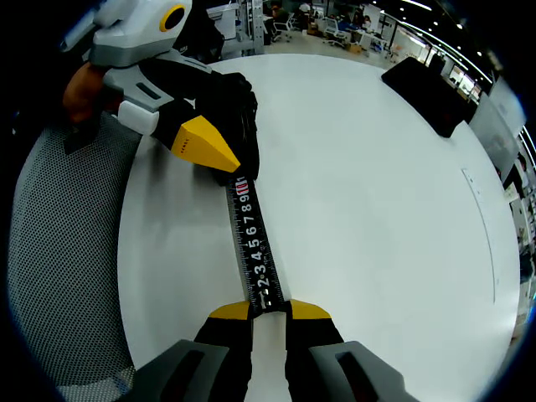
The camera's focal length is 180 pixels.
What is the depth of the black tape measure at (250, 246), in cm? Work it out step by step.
Physical size ≈ 2.3 cm
Edges: (236, 250), (268, 241)
Apparent size = √((268 − 236)² + (250 − 241)²) = 33 px
Depth = focal length × physical size / apparent size = 180 × 2.3 / 33 = 12.5 cm
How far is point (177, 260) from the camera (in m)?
0.136
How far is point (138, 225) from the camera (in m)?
0.147
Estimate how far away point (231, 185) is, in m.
0.145
